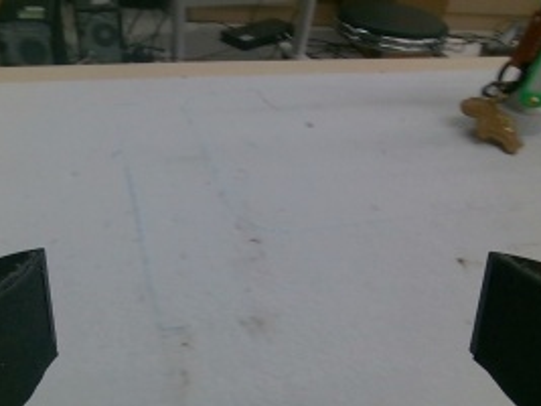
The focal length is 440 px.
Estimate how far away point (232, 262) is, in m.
0.223
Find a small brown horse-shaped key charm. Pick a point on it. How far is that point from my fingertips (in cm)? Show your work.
Where the fingertips would meet: pixel (258, 268), depth ≈ 11.2 cm
Small brown horse-shaped key charm: pixel (495, 124), depth ≈ 34.0 cm
Forward = object depth − fingertip depth = 34.0 − 11.2 = 22.8 cm
Right of the fingertips ≈ 20.7 cm
Down from the fingertips ≈ -9.8 cm
Distance = √(forward² + right² + down²) = √(22.8² + 20.7² + (-9.8)²) = 32.3 cm
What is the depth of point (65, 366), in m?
0.174
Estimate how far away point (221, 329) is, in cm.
19.3
